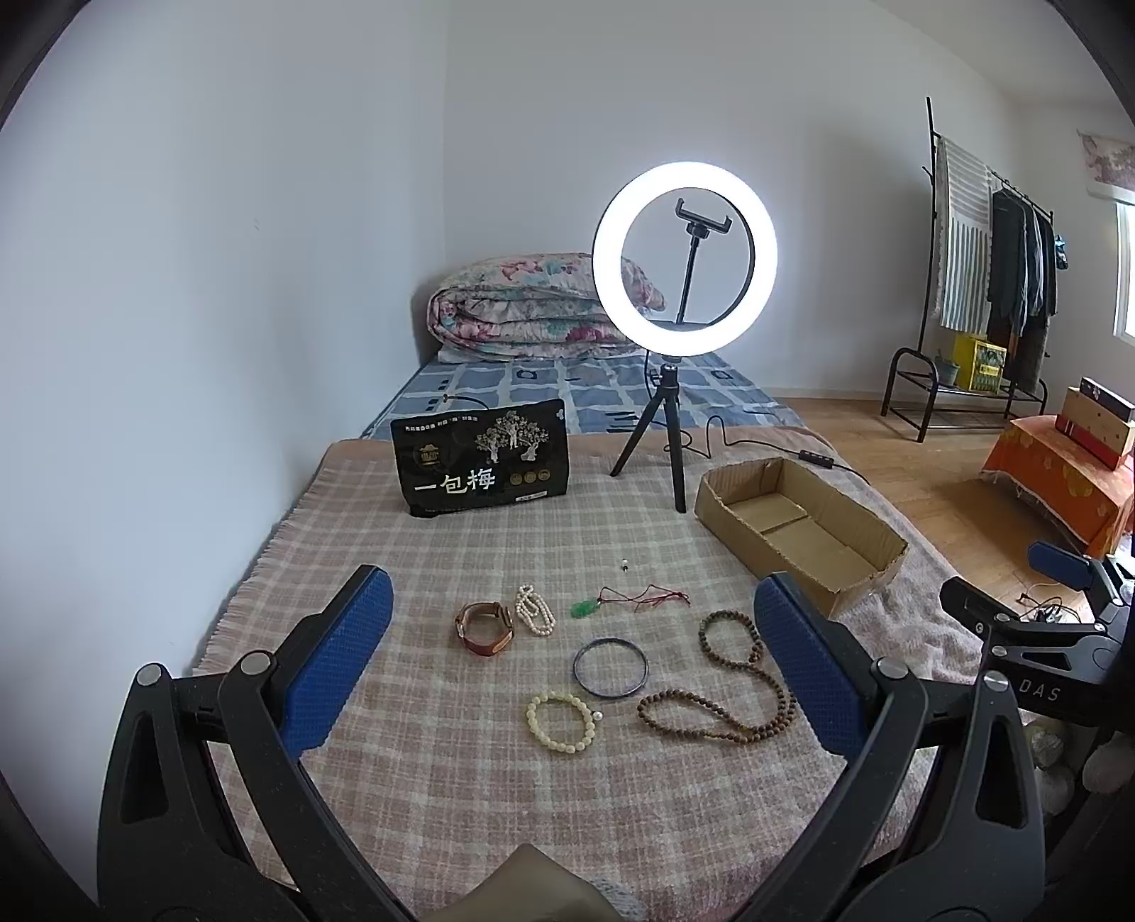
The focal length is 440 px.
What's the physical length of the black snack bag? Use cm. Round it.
Around 24 centimetres
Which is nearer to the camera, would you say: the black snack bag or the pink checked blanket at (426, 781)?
The pink checked blanket
